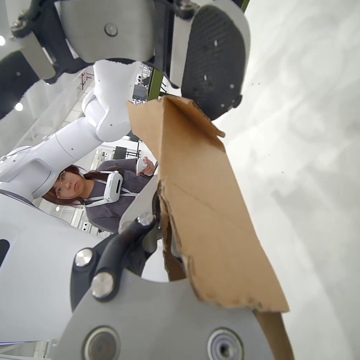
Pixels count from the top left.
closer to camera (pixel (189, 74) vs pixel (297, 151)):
pixel (189, 74)
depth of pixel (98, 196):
86 cm
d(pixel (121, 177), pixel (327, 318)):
88 cm
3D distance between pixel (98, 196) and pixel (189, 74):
91 cm
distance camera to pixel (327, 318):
18 cm
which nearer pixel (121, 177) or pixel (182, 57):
pixel (182, 57)
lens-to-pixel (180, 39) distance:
8 cm
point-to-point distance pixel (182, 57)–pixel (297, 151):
24 cm
